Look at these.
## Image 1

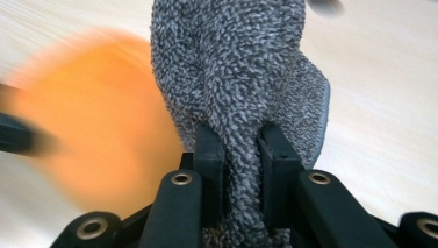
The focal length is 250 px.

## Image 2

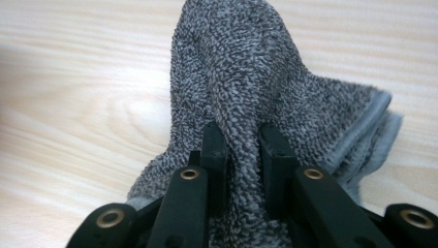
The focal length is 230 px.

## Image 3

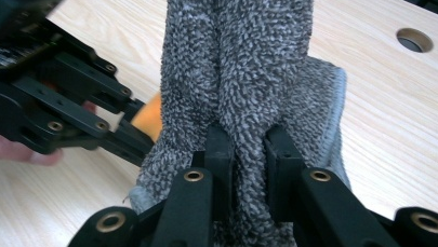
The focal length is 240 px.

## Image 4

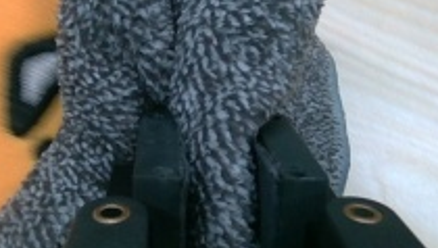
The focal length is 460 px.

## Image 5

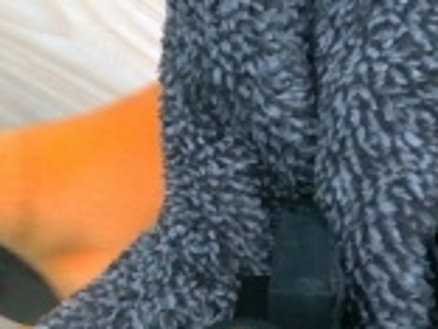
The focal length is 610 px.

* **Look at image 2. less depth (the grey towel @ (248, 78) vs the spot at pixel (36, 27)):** grey towel @ (248, 78)
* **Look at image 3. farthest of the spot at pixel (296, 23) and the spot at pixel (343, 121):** spot at pixel (343, 121)
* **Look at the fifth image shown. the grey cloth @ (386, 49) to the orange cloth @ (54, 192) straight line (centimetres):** 8.2
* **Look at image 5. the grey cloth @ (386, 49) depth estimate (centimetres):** 8.3
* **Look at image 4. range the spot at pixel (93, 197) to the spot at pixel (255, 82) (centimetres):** 3.7
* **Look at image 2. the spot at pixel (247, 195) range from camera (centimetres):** 7.9
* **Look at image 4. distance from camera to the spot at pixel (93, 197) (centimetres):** 8.5
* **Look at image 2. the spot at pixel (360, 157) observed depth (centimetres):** 8.5
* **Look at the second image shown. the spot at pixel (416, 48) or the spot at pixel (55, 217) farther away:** spot at pixel (416, 48)
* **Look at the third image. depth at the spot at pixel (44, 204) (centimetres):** 20.5
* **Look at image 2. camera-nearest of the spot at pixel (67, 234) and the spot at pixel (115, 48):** spot at pixel (67, 234)
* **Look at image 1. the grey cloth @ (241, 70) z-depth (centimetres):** 8.5
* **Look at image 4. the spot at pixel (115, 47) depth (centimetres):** 8.7
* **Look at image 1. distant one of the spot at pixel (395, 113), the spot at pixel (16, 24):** spot at pixel (16, 24)
